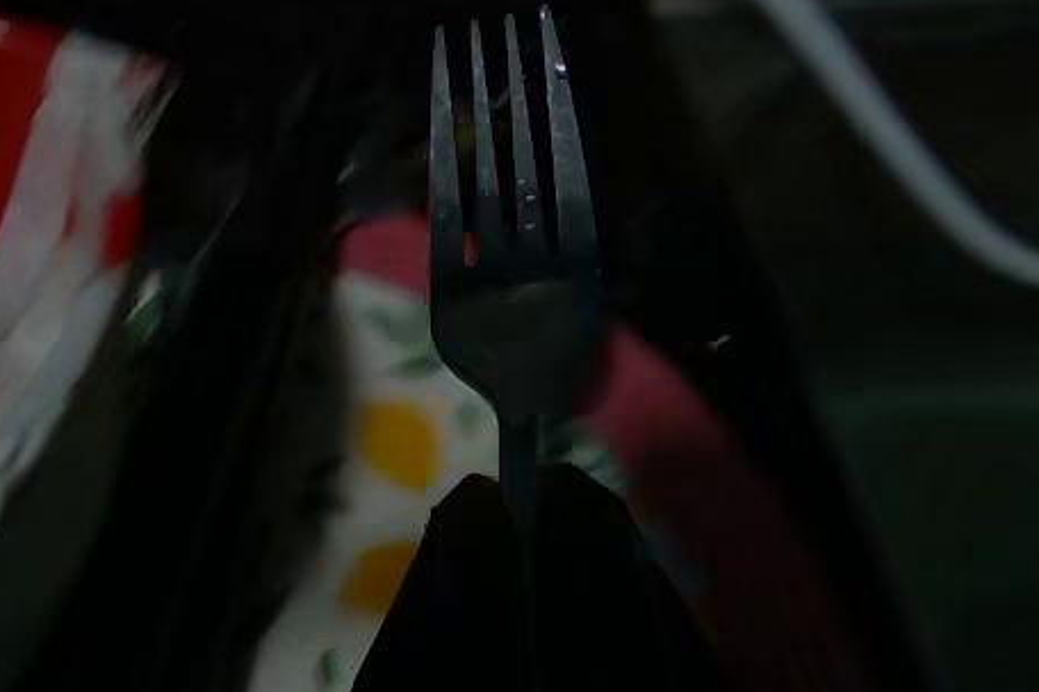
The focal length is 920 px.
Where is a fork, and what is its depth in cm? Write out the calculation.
Location: (520, 322)
Opposite edges: (435, 345), (605, 327)
Size in the image = sqrt((605 - 435)^2 + (345 - 327)^2) = 171 px
Physical size: about 2.5 cm
Depth = focal length * physical size / size in the image = 920 * 2.5 / 171 = 13.5 cm
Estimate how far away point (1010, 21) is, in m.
0.299
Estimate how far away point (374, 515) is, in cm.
14.2
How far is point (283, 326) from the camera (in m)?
0.155
